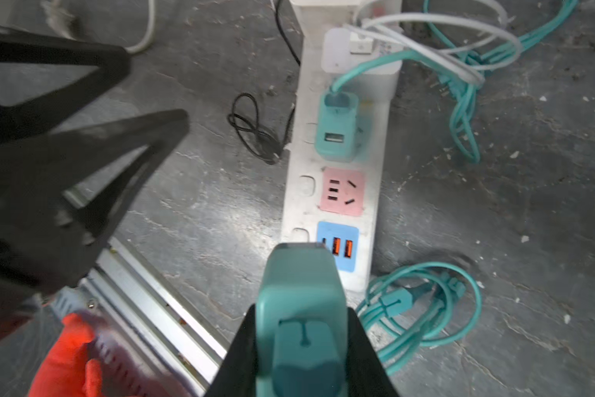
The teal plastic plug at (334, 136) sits 107 mm from the gripper's fingertips.
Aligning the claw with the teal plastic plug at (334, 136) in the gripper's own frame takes 22 mm to the right and 28 mm up.
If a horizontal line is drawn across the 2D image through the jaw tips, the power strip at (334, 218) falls above it.
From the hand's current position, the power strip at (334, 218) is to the right.
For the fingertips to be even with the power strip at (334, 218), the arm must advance 111 mm.
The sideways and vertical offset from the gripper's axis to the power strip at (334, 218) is 26 mm to the right and 42 mm down.
